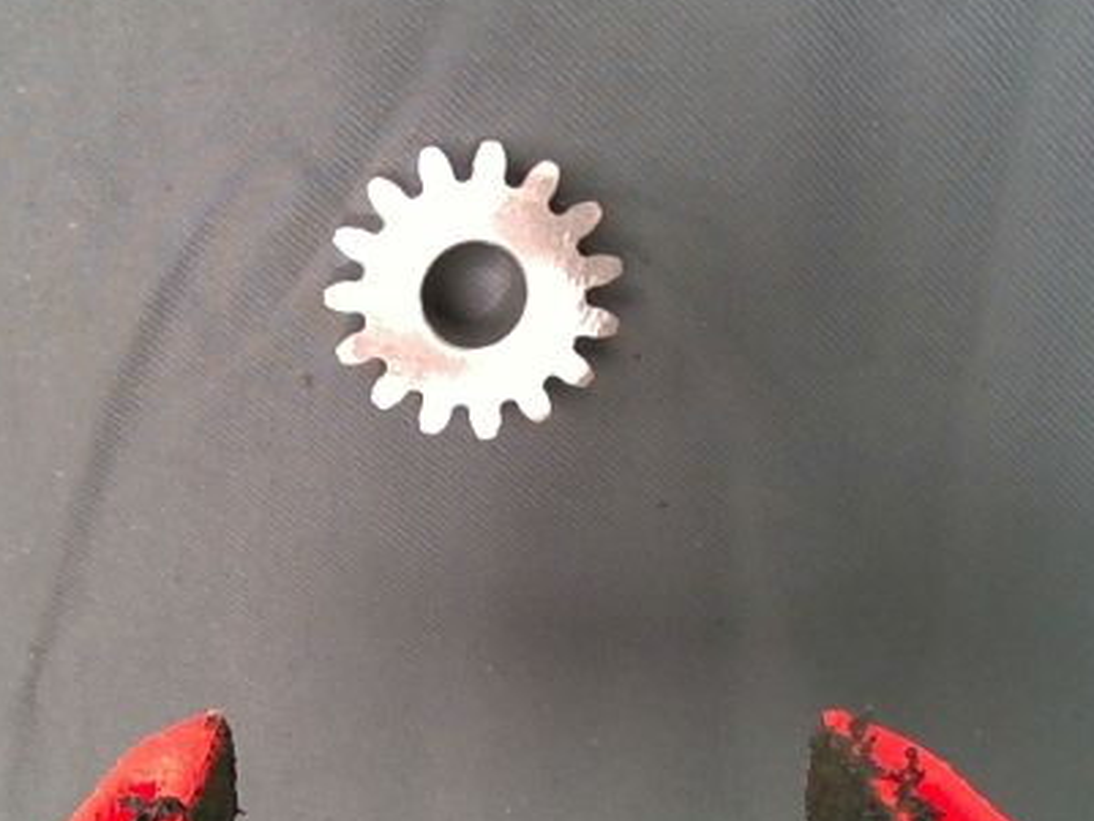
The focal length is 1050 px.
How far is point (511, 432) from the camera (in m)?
0.18
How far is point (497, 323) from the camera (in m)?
0.16
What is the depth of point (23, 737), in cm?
19.5
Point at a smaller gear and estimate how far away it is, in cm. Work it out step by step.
Position in the image: (481, 211)
Edges: (461, 408), (487, 139)
Apparent span = √((487 - 461)² + (408 - 139)²) = 270 px
True span ≈ 3.8 cm
Distance = focal length · true span / apparent span = 1050 · 3.8 / 270 = 14.8 cm
